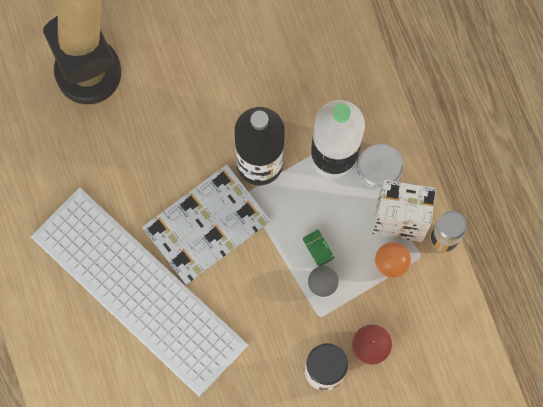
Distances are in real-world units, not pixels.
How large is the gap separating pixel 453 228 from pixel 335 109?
32.8 cm

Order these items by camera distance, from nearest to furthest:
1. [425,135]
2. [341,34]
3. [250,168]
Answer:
[250,168] < [341,34] < [425,135]

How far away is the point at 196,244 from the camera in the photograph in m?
2.97

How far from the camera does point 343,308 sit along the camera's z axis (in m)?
2.96

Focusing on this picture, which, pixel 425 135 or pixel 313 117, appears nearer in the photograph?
pixel 313 117

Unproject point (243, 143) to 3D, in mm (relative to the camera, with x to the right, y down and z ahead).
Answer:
(-48, -104, 2774)

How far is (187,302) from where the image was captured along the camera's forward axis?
2945 mm

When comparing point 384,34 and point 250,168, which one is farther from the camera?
point 384,34

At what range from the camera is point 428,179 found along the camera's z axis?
9.890 ft

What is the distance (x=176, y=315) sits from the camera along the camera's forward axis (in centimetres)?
293.9

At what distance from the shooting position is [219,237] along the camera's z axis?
9.766 feet

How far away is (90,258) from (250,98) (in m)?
0.43

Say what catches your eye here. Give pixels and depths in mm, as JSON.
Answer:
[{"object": "ball", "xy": [323, 281], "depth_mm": 2914}]

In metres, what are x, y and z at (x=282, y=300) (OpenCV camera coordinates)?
(0.021, 0.180, 2.964)

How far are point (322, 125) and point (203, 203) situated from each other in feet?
1.10

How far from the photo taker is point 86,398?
292.3cm

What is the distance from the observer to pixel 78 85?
9.886 ft

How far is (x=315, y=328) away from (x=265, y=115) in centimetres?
45.6
